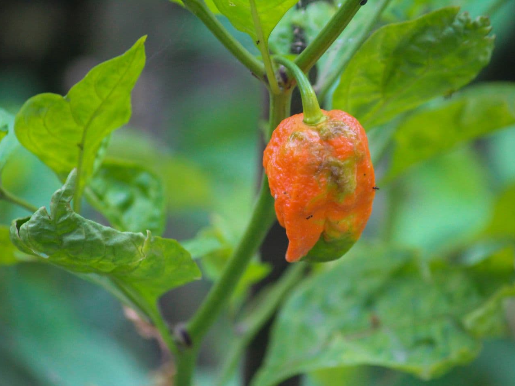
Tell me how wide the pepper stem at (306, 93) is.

4 millimeters.

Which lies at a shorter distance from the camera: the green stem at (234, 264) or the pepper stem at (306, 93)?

The pepper stem.

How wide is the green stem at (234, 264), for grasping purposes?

6 millimeters.

